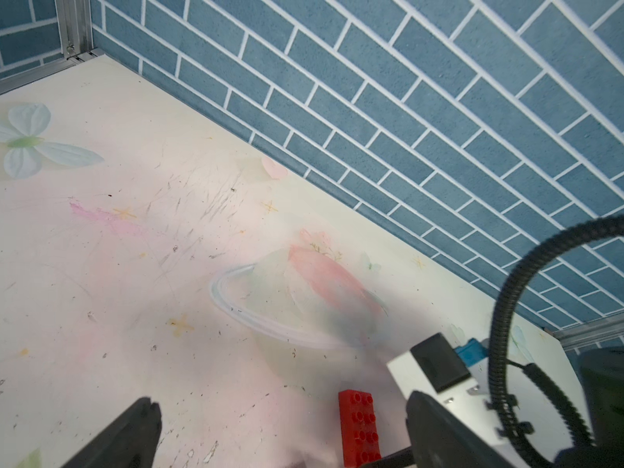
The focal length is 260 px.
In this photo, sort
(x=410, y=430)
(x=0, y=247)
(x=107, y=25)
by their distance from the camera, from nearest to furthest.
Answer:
(x=410, y=430)
(x=0, y=247)
(x=107, y=25)

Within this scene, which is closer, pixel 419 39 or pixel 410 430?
pixel 410 430

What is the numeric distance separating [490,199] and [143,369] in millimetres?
572

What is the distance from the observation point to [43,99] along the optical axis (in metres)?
0.295

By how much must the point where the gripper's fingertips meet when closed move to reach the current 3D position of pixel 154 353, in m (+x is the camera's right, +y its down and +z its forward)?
(-0.129, 0.043, 0.122)

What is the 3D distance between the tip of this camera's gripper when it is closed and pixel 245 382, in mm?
179

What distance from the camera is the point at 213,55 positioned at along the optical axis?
41.6cm

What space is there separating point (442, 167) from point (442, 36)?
0.591 ft

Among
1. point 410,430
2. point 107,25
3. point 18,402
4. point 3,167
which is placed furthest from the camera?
point 107,25

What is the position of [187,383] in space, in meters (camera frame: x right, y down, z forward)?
(-0.111, 0.124, 0.215)

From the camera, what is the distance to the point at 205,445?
0.198 metres

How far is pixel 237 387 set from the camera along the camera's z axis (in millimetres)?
236

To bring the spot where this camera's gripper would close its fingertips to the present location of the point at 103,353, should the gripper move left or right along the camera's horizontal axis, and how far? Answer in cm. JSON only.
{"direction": "left", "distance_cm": 16.1}

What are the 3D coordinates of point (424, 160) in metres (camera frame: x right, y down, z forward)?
(0.188, -0.115, 0.480)

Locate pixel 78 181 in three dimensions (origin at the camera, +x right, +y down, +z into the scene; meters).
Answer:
(-0.255, -0.054, 0.263)

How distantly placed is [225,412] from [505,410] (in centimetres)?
20.3

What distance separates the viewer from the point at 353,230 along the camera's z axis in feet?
1.591

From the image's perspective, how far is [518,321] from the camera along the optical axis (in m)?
0.633

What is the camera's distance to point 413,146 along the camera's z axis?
0.467m

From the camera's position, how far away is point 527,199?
50.1 centimetres

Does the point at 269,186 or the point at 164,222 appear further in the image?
the point at 269,186

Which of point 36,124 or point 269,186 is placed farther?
point 269,186

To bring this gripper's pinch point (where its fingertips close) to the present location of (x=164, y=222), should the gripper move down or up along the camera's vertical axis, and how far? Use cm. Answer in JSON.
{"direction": "up", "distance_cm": 6.9}

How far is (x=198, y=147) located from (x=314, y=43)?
0.219 meters

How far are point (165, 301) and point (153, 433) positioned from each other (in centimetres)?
19.0

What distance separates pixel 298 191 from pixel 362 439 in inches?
13.30

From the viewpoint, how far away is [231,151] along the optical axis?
42.6 cm
